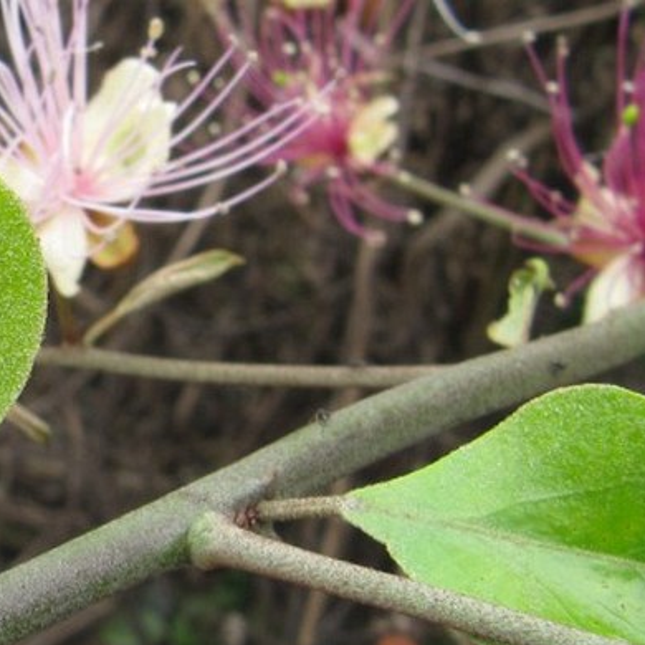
How wide does the hand have to open to take the white petal seen at (126,131), in cm?
approximately 0.9 cm
Longest side of the white petal seen at (126,131) — how long, in cm?
approximately 1.5 cm
Depth reading at the white petal seen at (126,131), in cm?
approximately 22.5 cm
